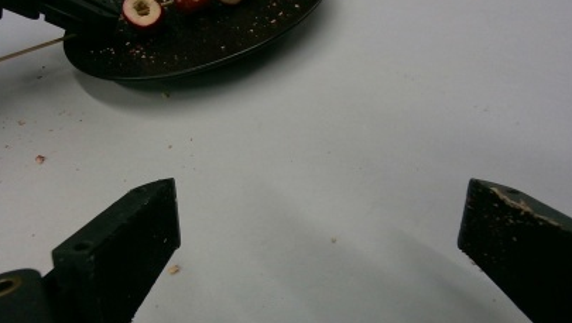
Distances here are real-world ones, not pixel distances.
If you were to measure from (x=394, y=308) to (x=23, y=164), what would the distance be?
0.220m

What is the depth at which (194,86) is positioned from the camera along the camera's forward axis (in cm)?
20.6

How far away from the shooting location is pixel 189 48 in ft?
0.707

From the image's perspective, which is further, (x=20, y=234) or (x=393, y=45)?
(x=393, y=45)

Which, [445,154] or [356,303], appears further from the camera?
[445,154]

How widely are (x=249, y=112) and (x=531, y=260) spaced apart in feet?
0.485

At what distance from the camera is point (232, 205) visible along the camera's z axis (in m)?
0.146

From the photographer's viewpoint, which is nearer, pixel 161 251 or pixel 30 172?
pixel 161 251

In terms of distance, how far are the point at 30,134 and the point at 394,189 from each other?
23.0 centimetres

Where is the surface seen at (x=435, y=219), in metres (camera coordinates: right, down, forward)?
(0.062, 0.024, 0.126)

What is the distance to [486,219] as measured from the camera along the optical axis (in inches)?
3.06

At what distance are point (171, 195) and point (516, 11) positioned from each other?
0.237 metres

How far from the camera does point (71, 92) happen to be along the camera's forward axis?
0.226m

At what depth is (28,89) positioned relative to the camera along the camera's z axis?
0.237m

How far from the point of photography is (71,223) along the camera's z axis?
0.156 m

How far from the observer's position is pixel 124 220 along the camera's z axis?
6.7cm

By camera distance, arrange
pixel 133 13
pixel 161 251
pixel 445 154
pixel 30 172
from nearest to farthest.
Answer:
1. pixel 161 251
2. pixel 445 154
3. pixel 30 172
4. pixel 133 13

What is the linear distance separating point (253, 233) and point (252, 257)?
1.1 cm

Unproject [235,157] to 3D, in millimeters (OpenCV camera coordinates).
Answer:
(-27, -2, 164)

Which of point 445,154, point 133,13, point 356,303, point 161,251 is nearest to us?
point 161,251

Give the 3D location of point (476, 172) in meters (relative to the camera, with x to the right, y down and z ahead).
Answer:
(0.085, 0.005, 0.135)

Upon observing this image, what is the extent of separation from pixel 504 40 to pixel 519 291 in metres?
0.171

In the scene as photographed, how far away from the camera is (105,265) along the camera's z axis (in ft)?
0.197
